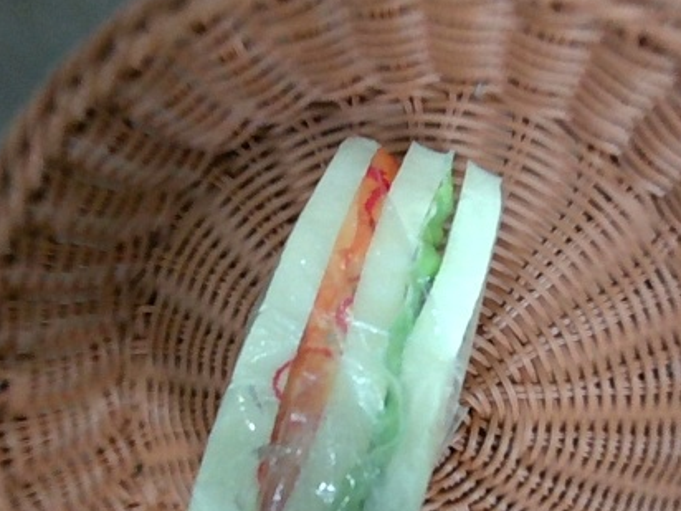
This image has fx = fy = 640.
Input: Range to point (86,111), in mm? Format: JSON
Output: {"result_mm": 193}
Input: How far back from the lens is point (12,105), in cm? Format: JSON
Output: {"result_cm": 25.4}
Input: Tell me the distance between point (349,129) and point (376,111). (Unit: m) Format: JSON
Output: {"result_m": 0.011}
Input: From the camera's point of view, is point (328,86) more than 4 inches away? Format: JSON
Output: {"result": true}
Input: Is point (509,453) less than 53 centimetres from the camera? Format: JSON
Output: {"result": true}
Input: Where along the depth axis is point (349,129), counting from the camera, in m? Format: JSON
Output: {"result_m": 0.220}
